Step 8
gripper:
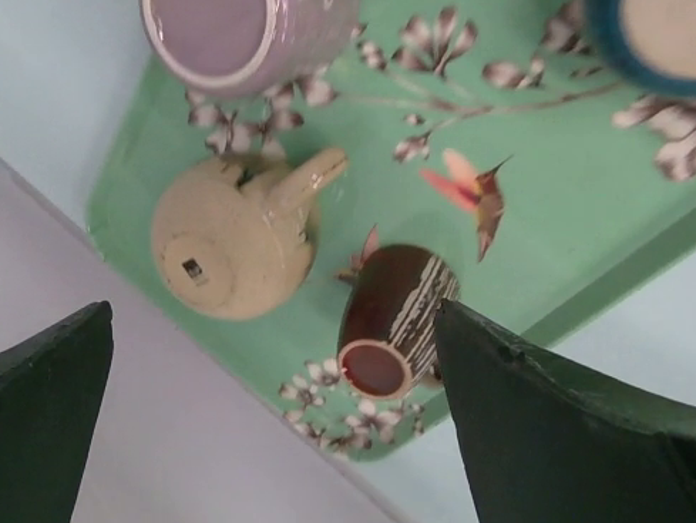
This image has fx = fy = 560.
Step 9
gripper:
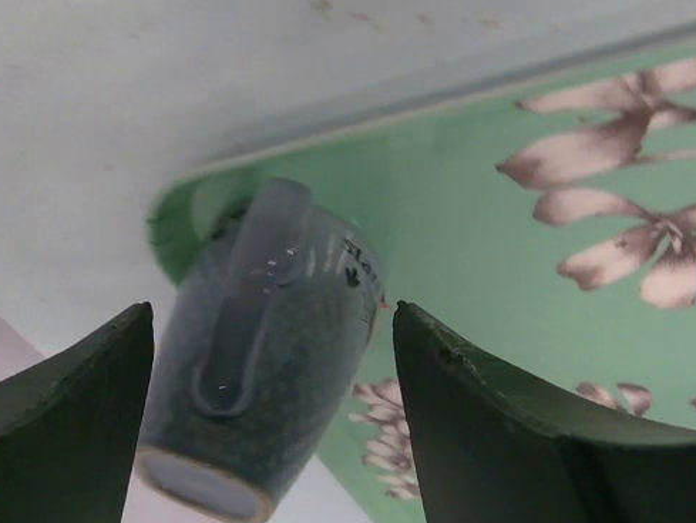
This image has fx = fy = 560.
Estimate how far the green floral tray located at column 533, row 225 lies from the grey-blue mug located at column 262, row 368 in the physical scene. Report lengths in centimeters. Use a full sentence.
The estimated distance from the green floral tray located at column 533, row 225 to the grey-blue mug located at column 262, row 368 is 9.0 centimetres.
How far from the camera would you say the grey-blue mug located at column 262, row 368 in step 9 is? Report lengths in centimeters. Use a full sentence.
In camera coordinates, the grey-blue mug located at column 262, row 368 in step 9 has a depth of 14.9 centimetres.
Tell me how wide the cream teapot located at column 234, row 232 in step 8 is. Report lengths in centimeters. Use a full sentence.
The real width of the cream teapot located at column 234, row 232 in step 8 is roughly 9.7 centimetres.
